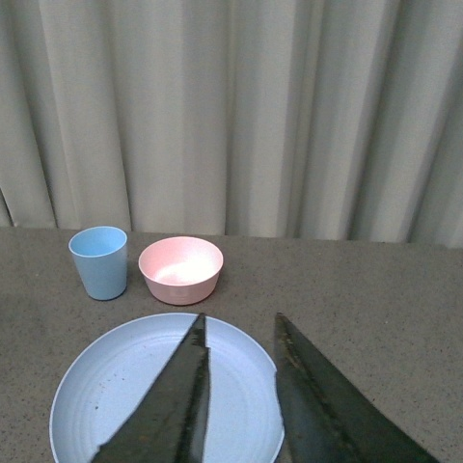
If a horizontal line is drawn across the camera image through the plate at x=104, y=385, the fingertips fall above it.
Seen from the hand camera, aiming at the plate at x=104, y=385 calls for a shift down.
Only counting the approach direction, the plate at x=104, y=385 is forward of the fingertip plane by 20 centimetres.
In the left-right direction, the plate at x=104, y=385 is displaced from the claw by 11 centimetres left.
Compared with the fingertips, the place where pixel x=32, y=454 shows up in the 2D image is lower.
